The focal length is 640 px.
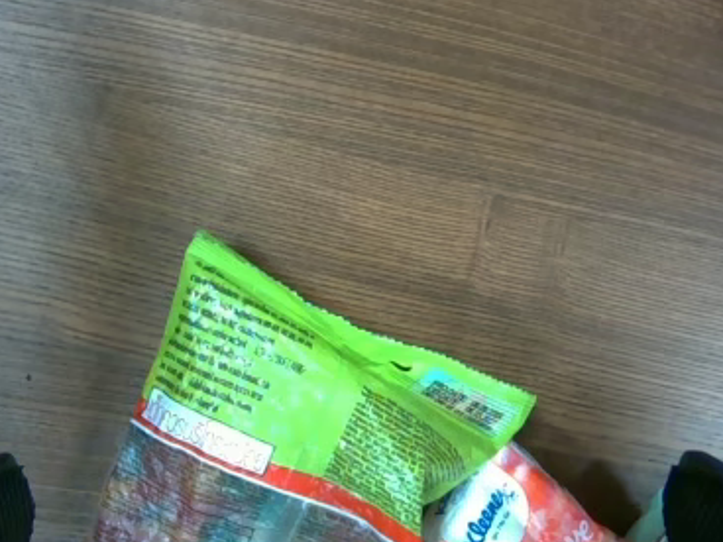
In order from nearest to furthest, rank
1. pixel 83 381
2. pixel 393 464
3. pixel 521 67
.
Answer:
1. pixel 393 464
2. pixel 83 381
3. pixel 521 67

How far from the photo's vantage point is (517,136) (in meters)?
0.28

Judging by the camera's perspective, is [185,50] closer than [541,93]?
Yes

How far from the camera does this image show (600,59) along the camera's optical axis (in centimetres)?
28.6

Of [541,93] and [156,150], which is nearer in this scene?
[156,150]

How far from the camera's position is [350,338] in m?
0.23

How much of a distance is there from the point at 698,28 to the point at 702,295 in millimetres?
124

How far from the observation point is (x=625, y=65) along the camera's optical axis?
0.29 m

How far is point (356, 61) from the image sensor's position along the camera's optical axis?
0.878 ft

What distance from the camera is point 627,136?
288 mm

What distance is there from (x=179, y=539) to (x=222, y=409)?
52 millimetres

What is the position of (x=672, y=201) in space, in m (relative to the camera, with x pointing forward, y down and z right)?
(0.292, -0.032, 0.142)

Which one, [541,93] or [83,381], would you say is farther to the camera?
[541,93]

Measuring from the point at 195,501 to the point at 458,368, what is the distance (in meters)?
0.11

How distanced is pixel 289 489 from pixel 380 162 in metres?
0.14

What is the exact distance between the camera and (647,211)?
11.42 inches

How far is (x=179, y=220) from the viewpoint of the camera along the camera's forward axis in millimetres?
254

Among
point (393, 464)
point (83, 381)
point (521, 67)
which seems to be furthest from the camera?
point (521, 67)

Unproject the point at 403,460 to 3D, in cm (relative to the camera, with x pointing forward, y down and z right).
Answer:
(22.2, 6.6, 1.5)

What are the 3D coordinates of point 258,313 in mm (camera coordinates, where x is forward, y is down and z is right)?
(224, 15, -36)

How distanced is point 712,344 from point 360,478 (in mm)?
182

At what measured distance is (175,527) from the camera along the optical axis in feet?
0.75

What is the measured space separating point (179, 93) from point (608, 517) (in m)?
0.26
